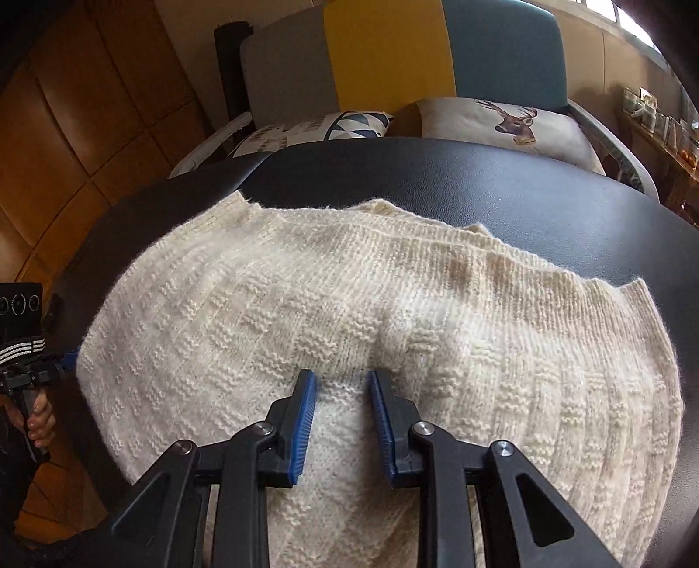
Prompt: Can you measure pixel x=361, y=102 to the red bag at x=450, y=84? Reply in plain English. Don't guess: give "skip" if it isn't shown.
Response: skip

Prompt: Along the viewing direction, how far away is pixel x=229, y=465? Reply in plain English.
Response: Pixel x=229, y=465 appears at a camera distance of 63 mm.

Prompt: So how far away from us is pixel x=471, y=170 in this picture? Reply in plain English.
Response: From the viewpoint of this photo, pixel x=471, y=170 is 252 mm away.

